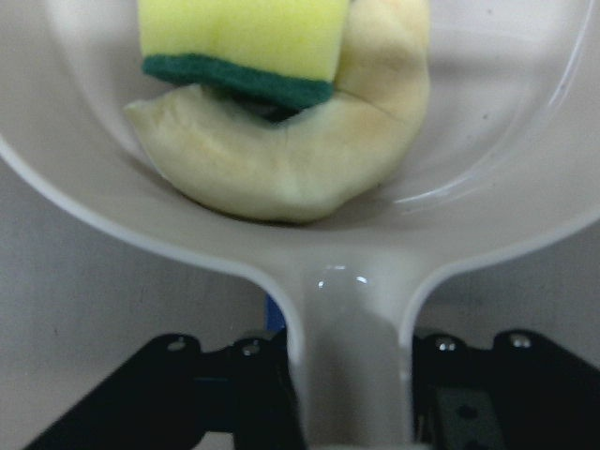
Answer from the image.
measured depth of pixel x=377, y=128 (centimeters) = 14.2
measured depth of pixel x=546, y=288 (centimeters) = 19.9
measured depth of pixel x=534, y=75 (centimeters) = 17.2
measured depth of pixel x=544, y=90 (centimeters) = 17.0
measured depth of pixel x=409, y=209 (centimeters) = 16.3
